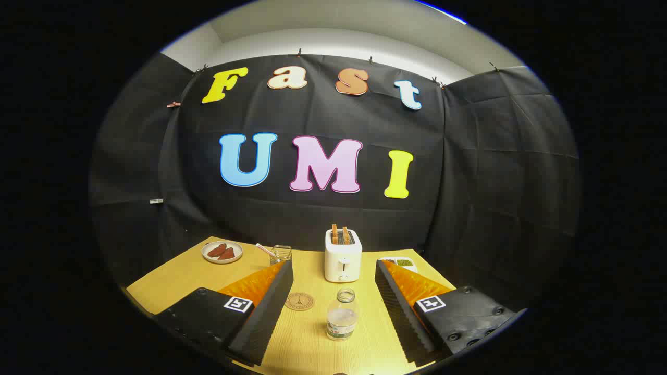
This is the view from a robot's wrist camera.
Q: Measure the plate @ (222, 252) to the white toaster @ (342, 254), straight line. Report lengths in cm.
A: 53.6
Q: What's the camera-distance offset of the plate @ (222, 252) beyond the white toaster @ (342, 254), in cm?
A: 8.9
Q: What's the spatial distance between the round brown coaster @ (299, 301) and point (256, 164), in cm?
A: 69.5
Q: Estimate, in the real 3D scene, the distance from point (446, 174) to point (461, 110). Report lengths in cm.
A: 55.6
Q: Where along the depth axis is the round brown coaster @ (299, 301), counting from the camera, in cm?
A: 38.1
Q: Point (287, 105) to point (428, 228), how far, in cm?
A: 113.6
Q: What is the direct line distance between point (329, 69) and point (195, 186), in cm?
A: 110.5
